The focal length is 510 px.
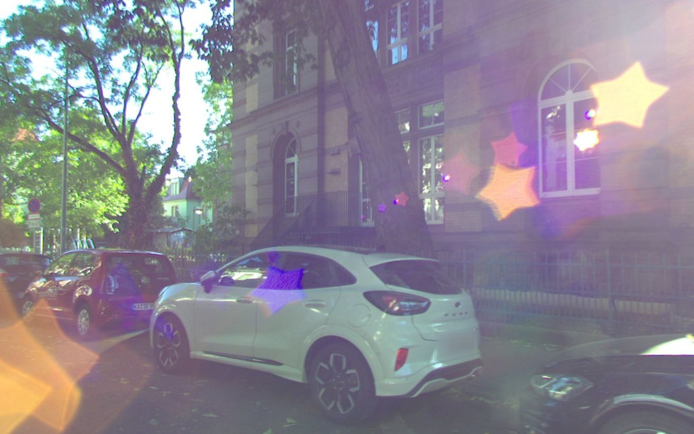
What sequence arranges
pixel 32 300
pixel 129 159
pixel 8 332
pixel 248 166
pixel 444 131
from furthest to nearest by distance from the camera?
pixel 248 166, pixel 129 159, pixel 444 131, pixel 32 300, pixel 8 332

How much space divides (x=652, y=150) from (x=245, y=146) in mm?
16023

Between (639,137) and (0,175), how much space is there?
97.6ft

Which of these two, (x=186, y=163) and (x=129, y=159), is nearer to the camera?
(x=186, y=163)

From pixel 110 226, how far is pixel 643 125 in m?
48.0

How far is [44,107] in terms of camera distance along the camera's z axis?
1665cm

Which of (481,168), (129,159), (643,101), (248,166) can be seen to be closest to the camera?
(643,101)

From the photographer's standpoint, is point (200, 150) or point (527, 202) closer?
point (527, 202)

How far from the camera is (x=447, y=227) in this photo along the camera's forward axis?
13767 millimetres

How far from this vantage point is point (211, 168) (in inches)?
1330

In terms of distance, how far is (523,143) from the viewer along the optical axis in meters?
11.9

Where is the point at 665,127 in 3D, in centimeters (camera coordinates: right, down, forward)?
(599, -163, 980)

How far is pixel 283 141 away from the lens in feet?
65.3

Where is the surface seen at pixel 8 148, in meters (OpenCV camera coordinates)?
(-17.90, -3.53, 26.62)

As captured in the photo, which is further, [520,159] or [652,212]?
[520,159]

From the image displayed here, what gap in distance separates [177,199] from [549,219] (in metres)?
63.1

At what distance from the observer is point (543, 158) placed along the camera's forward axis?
12.1 metres

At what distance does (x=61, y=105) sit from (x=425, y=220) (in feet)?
46.3

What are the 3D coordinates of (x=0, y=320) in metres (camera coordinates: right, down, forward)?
(-7.39, 2.14, 10.70)

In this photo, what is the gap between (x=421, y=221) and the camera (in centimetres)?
934

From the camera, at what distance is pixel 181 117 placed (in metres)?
19.2

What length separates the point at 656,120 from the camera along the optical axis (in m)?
9.87

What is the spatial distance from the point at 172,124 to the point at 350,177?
7364mm
